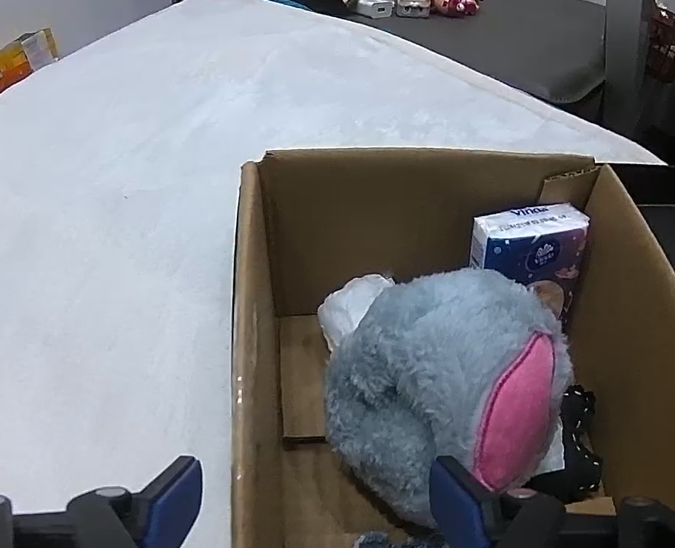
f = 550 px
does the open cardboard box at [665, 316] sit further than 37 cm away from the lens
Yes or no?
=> No.
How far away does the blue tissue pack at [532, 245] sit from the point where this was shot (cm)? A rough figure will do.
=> 21 cm.
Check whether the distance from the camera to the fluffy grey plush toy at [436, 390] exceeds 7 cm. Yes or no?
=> Yes.
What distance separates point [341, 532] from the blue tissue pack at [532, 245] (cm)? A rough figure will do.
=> 14 cm.
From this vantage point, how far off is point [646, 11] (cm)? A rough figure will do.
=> 44 cm.
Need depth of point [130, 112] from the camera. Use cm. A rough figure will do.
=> 45 cm.
